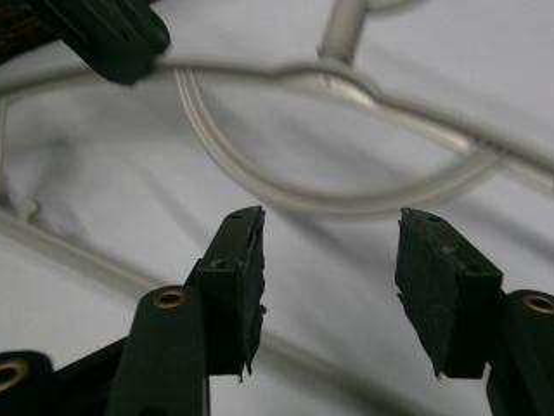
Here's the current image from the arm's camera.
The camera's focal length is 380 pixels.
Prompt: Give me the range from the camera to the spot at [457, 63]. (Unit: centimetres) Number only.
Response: 23.9

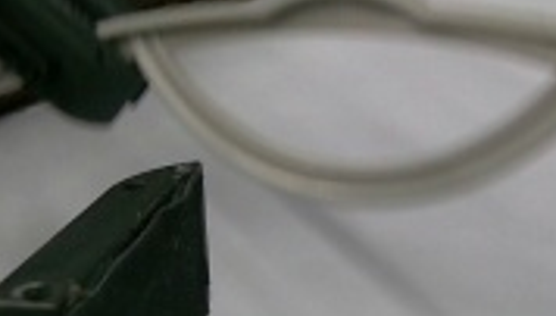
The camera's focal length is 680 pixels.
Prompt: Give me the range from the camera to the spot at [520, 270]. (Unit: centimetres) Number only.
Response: 25.3

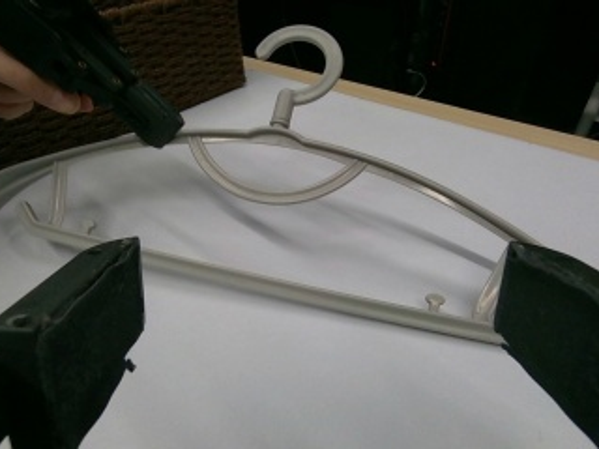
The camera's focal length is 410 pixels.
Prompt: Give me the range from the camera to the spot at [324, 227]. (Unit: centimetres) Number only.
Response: 31.4

